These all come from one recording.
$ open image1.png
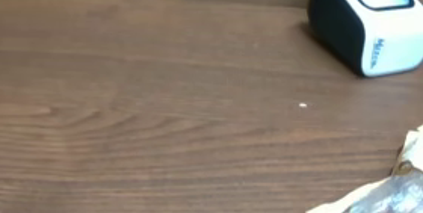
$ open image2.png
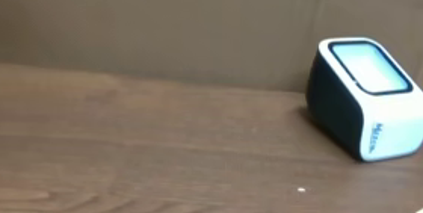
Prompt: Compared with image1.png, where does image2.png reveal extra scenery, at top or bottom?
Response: top

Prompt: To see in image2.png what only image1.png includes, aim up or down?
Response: down

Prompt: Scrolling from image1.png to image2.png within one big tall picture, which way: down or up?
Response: up

